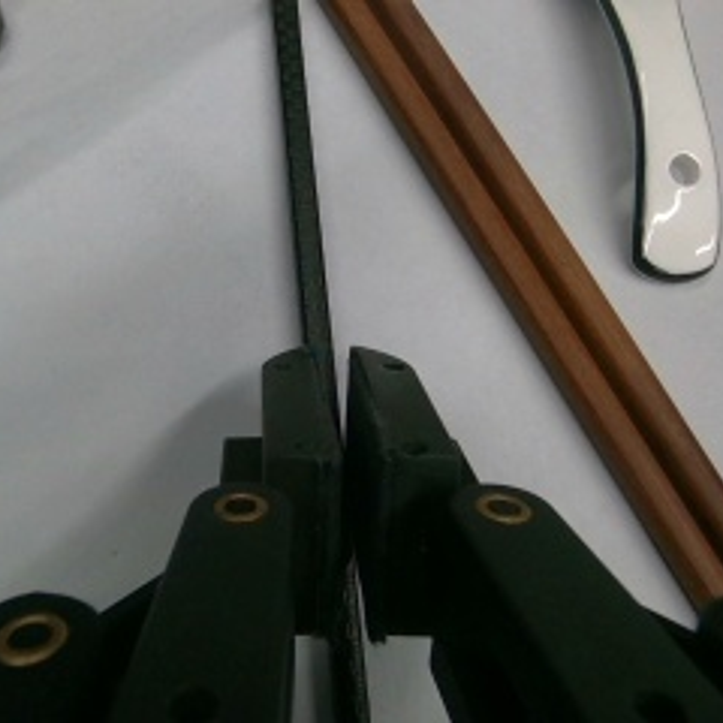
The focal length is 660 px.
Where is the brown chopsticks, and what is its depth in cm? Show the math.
Pixel: (525, 272)
Endpoints: (520, 325), (591, 279)
Size in the image = √((591 − 520)² + (325 − 279)²) = 85 px
Physical size ≈ 1.6 cm
Depth = focal length × physical size ÷ size in the image = 660 × 1.6 ÷ 85 = 12.4 cm
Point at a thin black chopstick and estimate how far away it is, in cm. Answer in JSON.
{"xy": [305, 194], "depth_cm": 13.1}
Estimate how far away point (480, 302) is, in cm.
12.7
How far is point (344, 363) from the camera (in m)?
0.109
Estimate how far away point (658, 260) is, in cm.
12.9
